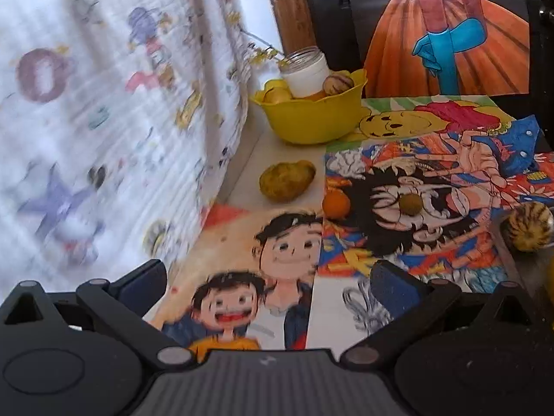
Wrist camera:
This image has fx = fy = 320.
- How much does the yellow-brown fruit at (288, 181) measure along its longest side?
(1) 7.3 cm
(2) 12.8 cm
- 1
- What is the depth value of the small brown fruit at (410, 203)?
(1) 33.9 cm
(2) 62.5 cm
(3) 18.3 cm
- 1
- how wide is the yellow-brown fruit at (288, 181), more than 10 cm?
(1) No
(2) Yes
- 1
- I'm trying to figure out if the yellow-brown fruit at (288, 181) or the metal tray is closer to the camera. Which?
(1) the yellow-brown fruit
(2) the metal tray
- 2
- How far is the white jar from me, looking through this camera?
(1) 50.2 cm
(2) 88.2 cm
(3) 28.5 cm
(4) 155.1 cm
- 1
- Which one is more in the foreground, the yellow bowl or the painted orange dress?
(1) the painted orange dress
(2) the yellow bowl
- 2
